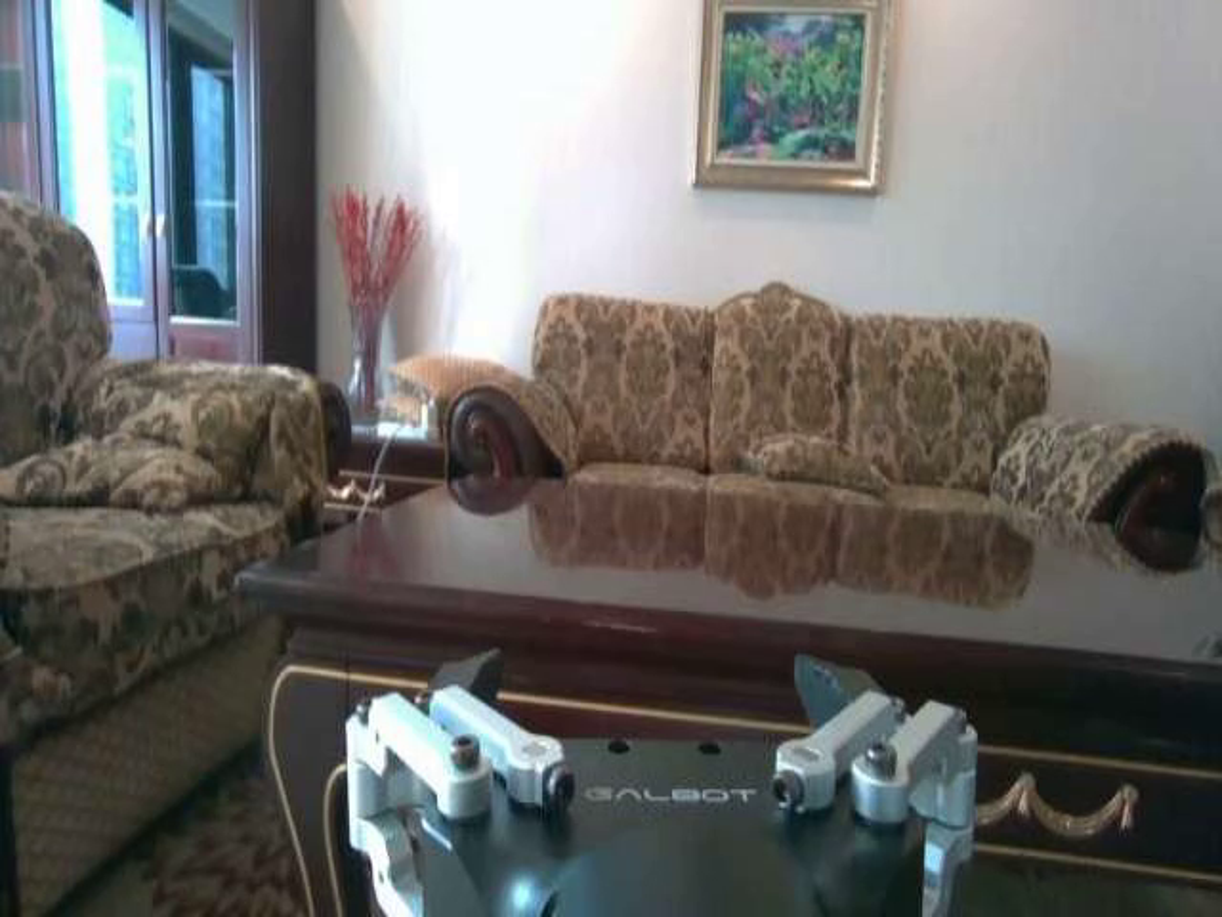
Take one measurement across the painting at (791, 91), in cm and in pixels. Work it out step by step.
Actual size ≈ 77.8 cm
Endpoints: (701, 88), (882, 96)
Size in pixels = √((882 - 701)² + (96 - 88)²) = 181 px
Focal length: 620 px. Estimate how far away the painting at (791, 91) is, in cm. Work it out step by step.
Depth = focal length × actual size / size in pixels = 620 × 77.8 / 181 = 266.5 cm
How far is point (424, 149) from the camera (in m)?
2.882
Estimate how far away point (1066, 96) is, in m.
2.595
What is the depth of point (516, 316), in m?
2.892
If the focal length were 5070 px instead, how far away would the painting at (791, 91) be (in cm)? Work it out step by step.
Depth = focal length × actual size / size in pixels = 5070 × 77.8 / 181 = 2179.3 cm
